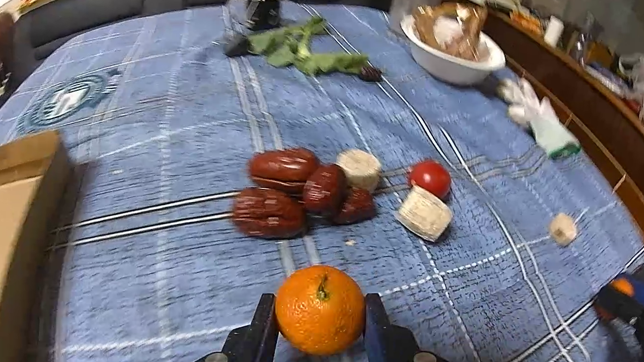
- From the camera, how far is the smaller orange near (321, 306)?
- 10.1 cm
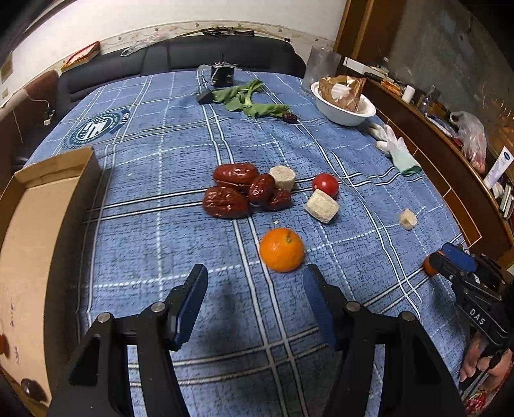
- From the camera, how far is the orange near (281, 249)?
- 14.3 cm
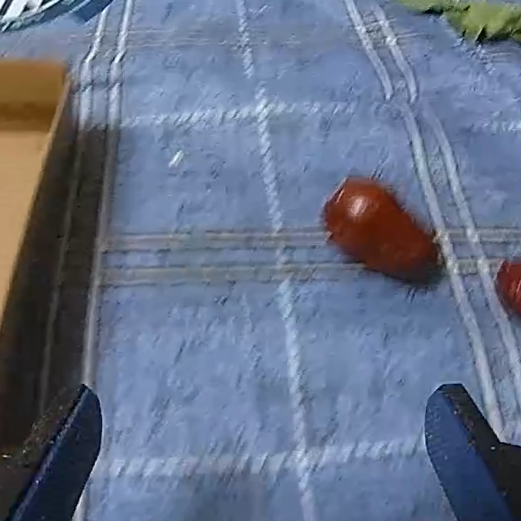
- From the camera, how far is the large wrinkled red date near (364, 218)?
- 19.7 cm
